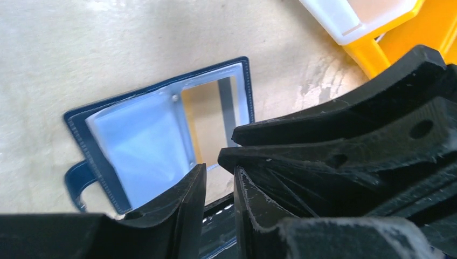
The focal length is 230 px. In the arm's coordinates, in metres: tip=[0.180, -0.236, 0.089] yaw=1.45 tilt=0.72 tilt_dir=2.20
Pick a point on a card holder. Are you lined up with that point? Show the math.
Card holder: at (156, 130)
Going straight down, the gripper lands at: (177, 132)
Offset right in the image ≈ -0.018 m
Offset up in the image ≈ 0.006 m
Image right, in the arm's axes = (cos(yaw), sin(yaw)) = (cos(1.45), sin(1.45)) = (0.121, 0.993)
Image up, in the arm's axes = (-sin(yaw), cos(yaw)) = (-0.993, 0.121)
Move = offset right × image right + offset up × image up = -0.018 × (0.121, 0.993) + 0.006 × (-0.993, 0.121) = (-0.008, -0.017) m
New position = tip + move = (0.180, -0.236) + (-0.008, -0.017) = (0.172, -0.253) m
Length of the move = √((-0.008)² + (-0.017)²) = 0.019 m
Lined up (within 0.02 m)? 0.019 < 0.02, so yes
